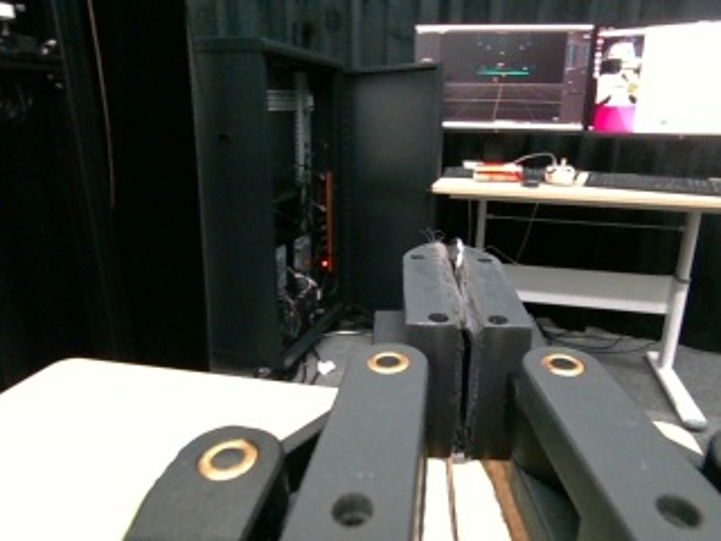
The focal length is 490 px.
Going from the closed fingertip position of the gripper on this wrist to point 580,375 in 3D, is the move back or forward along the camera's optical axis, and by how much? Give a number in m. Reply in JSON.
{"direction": "back", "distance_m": 0.043}

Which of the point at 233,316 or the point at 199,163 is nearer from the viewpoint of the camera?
the point at 199,163

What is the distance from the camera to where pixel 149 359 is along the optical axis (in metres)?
1.637

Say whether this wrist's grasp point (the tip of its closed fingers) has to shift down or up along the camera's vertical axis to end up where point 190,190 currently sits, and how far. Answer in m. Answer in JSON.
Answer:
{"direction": "up", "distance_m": 0.231}

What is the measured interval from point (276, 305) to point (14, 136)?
842mm

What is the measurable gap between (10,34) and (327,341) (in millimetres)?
1392

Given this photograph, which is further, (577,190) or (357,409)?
(577,190)

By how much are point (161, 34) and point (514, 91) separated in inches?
43.68

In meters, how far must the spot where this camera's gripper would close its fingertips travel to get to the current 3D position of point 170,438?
0.505

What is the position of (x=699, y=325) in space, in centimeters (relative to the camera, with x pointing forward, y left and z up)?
(189.5, -140.4, -22.9)

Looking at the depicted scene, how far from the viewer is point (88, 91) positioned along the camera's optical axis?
1.346m

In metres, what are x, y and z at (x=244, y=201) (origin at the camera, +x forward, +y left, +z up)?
(1.604, 0.365, 0.220)

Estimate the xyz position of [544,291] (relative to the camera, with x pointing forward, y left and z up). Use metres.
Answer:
(1.835, -0.711, -0.083)

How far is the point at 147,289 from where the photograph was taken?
1553mm

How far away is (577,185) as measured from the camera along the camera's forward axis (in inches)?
56.90

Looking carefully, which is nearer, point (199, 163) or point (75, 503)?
point (75, 503)

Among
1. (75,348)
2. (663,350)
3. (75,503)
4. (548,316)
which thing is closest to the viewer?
(75,503)

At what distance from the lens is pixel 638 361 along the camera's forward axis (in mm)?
1855

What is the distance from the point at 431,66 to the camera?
1.540 metres

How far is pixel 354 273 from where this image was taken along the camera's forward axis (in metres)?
2.155

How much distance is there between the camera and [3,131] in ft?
4.209

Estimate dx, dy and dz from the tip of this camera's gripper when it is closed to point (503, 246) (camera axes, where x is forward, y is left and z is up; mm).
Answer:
(1902, -584, 106)

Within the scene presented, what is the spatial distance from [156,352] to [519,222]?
4.643 ft

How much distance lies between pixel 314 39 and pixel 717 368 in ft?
6.886

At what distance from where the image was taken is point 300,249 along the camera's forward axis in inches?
80.06

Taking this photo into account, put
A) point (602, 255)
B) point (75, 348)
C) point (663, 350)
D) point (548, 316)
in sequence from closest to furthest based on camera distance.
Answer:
1. point (75, 348)
2. point (663, 350)
3. point (602, 255)
4. point (548, 316)

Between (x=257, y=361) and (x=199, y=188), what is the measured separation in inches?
26.35
